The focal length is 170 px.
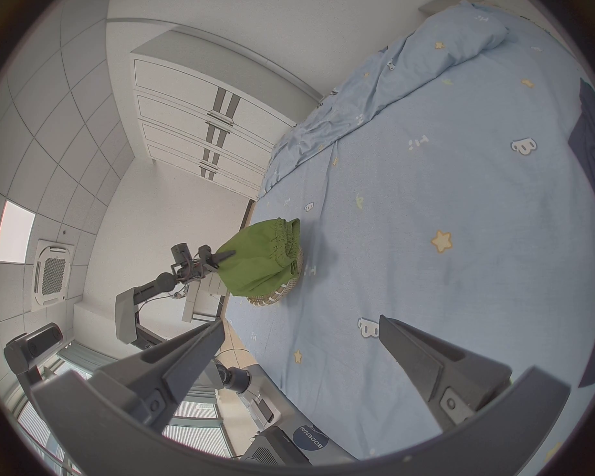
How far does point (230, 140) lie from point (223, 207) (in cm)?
205.8

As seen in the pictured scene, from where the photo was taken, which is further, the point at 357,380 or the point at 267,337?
the point at 267,337

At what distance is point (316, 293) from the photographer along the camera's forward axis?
42.4 centimetres

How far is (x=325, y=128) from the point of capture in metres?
0.631

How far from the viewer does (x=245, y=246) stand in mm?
484

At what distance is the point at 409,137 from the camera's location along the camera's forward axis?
0.324m

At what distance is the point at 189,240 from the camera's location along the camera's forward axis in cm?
289.0

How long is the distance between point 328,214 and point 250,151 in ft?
4.711

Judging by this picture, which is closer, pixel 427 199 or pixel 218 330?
pixel 218 330

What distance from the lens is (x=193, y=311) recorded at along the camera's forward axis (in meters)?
2.710

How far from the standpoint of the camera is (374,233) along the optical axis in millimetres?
340

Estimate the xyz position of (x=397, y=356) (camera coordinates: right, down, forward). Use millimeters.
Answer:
(50, 59, 65)

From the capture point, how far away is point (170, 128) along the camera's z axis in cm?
126.1

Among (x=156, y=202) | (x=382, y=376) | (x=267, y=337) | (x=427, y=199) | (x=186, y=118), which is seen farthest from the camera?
(x=156, y=202)

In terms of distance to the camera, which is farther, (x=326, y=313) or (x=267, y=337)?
(x=267, y=337)

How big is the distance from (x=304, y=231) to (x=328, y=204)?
126 mm

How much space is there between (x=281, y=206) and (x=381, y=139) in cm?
56.3

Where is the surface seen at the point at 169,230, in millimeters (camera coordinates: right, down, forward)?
(-2460, -160, 2726)

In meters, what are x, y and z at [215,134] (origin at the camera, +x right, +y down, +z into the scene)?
(-0.784, -0.994, 1.350)

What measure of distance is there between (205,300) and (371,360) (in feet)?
11.573

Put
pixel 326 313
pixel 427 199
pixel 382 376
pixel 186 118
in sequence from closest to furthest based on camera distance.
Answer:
1. pixel 382 376
2. pixel 427 199
3. pixel 326 313
4. pixel 186 118

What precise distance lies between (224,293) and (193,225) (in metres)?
1.480

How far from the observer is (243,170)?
1.871m
